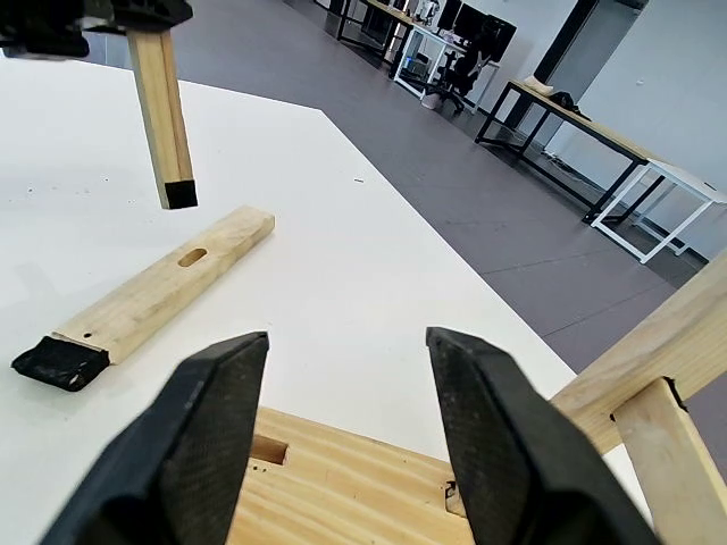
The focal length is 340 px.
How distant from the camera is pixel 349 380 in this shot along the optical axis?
0.835ft

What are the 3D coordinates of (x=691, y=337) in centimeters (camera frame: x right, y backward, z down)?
(12.7, -13.1, 1.3)

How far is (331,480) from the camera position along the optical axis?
0.187 metres

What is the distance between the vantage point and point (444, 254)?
432 millimetres

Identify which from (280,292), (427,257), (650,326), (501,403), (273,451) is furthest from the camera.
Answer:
(427,257)

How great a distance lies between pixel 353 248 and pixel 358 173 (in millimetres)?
195

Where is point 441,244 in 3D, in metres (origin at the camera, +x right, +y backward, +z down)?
(0.110, -0.447, -0.077)

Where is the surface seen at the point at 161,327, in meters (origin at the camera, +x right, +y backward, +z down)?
(-0.132, -0.235, 0.016)

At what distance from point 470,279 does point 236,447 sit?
0.376 metres

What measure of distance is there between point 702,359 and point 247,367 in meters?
0.169

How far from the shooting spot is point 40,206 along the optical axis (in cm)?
27.4

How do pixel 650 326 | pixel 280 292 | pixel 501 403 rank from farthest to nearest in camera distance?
1. pixel 280 292
2. pixel 650 326
3. pixel 501 403

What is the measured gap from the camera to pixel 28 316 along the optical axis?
21.1 centimetres

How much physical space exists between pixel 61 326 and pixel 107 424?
0.075 metres

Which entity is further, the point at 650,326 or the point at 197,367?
the point at 650,326

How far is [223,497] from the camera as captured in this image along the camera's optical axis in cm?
7.2

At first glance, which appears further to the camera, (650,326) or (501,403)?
(650,326)

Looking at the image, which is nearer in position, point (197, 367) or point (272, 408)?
point (197, 367)

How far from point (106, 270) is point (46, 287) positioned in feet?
0.118

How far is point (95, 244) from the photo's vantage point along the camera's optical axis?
0.264 m

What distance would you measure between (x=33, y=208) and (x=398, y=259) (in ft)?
1.071

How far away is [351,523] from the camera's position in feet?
0.570

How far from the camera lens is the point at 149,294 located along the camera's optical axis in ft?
0.777
